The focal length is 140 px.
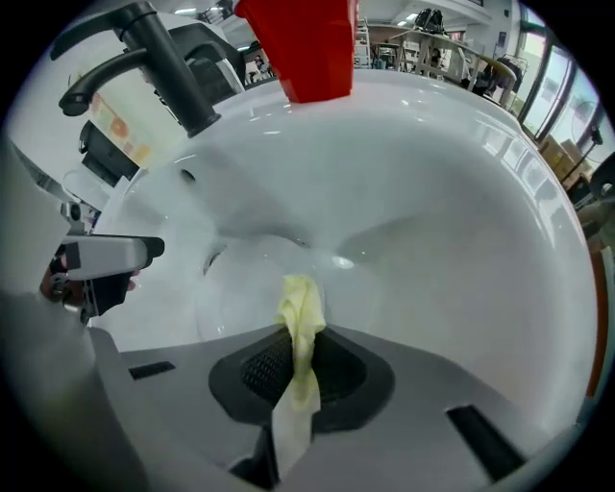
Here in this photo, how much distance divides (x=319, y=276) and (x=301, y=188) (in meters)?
0.084

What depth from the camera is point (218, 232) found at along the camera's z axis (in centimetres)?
20.0

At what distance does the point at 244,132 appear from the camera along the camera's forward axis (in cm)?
8.1

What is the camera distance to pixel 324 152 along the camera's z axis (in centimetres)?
7.7

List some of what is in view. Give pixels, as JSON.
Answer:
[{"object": "yellow cloth", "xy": [300, 313]}]

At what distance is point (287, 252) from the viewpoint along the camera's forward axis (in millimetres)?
160

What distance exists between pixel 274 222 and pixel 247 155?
0.069 m

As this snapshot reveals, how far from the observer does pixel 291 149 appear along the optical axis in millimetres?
81

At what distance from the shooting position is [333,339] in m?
0.078

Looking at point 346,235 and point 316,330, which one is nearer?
point 316,330

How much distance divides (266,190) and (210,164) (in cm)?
6.2

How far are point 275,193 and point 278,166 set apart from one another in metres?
0.025

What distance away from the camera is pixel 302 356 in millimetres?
92

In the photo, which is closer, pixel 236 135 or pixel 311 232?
pixel 236 135

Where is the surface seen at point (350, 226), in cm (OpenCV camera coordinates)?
(3.4, -2.0, 11.3)

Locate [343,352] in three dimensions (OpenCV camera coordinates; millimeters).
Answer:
(19, 54, 68)

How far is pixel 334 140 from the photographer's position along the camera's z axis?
70 millimetres

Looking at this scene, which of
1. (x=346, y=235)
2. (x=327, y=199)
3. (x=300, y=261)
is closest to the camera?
(x=327, y=199)
